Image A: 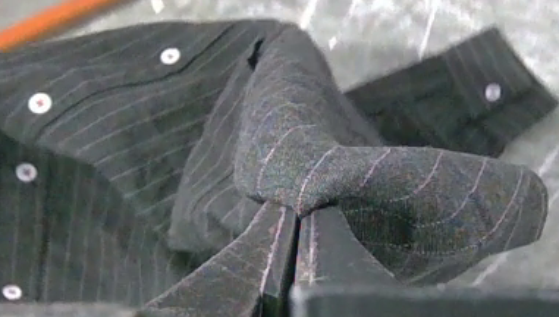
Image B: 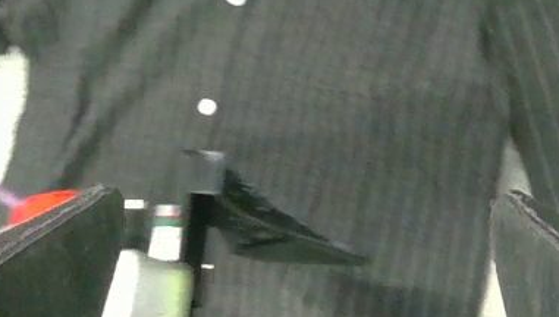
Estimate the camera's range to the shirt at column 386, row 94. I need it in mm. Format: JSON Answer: {"result_mm": 396}
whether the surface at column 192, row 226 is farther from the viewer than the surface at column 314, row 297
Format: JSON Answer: {"result": false}
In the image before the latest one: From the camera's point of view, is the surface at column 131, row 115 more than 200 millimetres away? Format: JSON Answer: {"result": true}
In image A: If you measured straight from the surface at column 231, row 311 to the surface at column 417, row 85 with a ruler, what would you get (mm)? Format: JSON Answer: {"result_mm": 453}
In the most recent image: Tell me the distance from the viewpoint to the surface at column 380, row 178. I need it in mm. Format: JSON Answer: {"result_mm": 401}
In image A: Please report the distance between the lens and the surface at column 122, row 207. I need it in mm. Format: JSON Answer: {"result_mm": 403}
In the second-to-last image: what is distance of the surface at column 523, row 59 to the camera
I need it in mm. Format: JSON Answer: {"result_mm": 494}
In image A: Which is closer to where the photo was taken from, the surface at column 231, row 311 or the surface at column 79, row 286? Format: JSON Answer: {"result": "surface at column 231, row 311"}
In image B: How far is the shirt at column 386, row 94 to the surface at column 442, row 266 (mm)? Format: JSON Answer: {"result_mm": 110}
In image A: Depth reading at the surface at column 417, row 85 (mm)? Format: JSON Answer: {"result_mm": 509}
